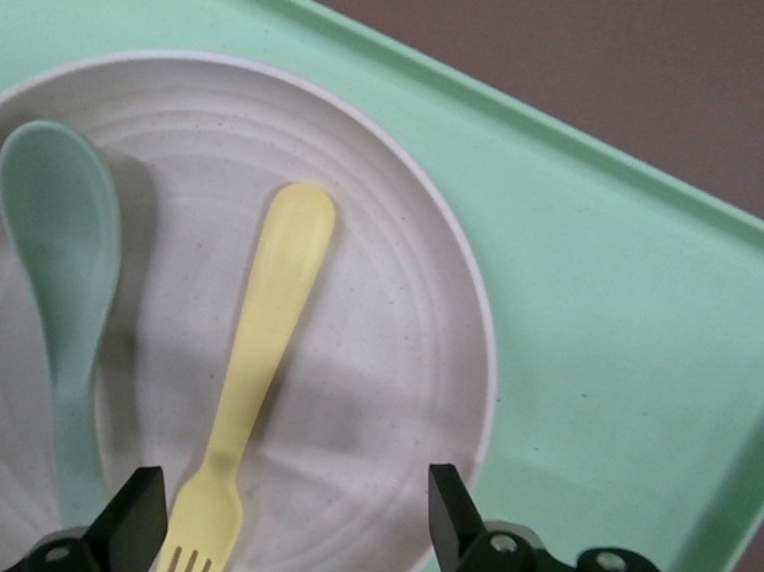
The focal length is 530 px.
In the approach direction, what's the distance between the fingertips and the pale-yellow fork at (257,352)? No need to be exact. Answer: Close to 2 cm.
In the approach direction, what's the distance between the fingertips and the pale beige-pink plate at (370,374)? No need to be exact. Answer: Close to 3 cm.
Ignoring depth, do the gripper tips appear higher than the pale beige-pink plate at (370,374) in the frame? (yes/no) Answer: No.
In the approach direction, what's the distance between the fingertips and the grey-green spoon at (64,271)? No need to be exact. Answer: Close to 2 cm.
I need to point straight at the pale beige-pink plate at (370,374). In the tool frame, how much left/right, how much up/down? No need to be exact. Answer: Move the gripper 2 cm right and 3 cm up.
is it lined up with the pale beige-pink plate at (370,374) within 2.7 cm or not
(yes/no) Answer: no
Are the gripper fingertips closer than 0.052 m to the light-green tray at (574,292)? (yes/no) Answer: no
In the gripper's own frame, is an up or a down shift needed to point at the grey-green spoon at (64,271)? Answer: In the gripper frame, pointing straight at the grey-green spoon at (64,271) requires the gripper to move up.
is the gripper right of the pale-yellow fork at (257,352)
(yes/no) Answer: yes
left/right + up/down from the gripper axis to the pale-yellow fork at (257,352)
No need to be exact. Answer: Aligning the claw with the pale-yellow fork at (257,352) in the tool frame takes 1 cm left and 4 cm up.
